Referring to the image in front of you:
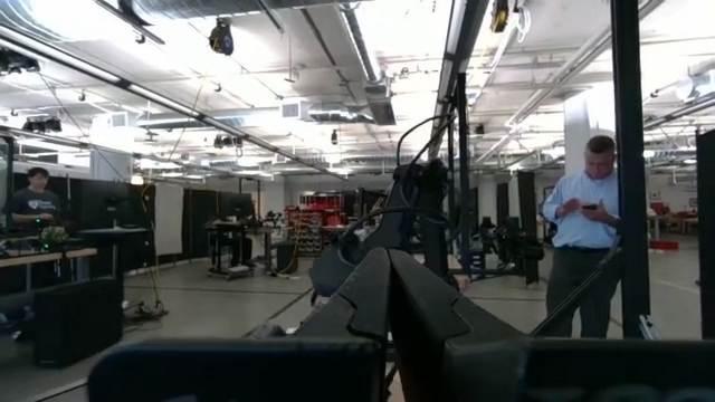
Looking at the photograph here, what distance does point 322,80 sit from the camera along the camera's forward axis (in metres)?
4.692

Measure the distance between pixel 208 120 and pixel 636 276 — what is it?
5411 mm

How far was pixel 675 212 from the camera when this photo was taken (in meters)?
4.961

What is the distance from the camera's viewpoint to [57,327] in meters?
2.604

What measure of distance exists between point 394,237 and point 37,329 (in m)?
3.367

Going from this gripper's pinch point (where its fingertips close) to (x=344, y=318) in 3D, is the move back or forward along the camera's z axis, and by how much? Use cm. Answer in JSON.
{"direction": "back", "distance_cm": 4.6}

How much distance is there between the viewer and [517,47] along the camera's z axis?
3803 millimetres

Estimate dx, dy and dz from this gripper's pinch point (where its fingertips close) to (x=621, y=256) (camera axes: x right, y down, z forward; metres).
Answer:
(0.497, 0.082, 0.584)

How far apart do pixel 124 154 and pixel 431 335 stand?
648.6 centimetres

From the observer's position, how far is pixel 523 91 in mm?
4715

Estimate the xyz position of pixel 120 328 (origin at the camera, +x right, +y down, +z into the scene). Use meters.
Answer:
(-2.078, 1.082, 3.105)

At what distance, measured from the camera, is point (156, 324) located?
338.4cm

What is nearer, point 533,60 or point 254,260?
point 533,60

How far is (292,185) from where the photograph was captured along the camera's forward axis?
19.565ft

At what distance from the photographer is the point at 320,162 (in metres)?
5.886

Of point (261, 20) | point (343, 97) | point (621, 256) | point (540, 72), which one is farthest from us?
point (343, 97)

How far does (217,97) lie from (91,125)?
81.29 inches

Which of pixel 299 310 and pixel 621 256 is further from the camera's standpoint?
pixel 299 310

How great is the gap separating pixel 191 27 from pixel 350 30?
1.546 m

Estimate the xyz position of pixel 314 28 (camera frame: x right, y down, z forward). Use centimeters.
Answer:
(-45.0, -174.2, 357.0)

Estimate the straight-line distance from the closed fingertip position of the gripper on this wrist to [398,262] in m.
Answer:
0.017

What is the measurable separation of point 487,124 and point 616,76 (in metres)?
5.194

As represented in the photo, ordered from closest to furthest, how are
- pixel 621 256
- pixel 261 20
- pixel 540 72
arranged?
pixel 621 256 → pixel 261 20 → pixel 540 72

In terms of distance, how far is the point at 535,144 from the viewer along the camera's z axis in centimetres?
546.3

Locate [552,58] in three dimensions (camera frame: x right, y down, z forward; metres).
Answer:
(2.150, -1.625, 4.005)

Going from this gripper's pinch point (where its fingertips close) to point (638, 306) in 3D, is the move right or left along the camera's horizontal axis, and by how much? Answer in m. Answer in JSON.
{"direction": "right", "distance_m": 0.526}

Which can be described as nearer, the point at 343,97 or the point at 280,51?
the point at 280,51
